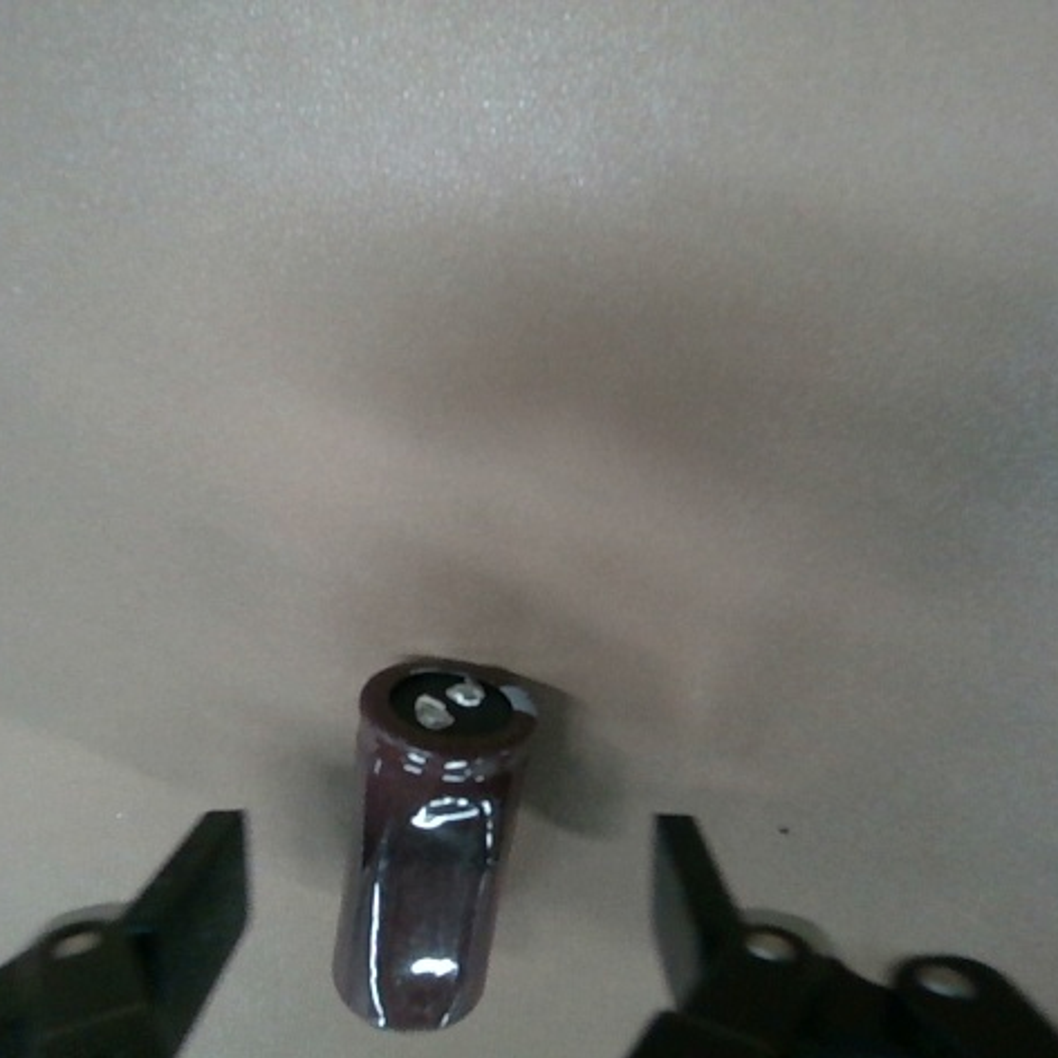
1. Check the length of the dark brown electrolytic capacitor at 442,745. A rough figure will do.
about 7 cm
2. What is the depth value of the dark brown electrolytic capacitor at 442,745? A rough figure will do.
about 14 cm
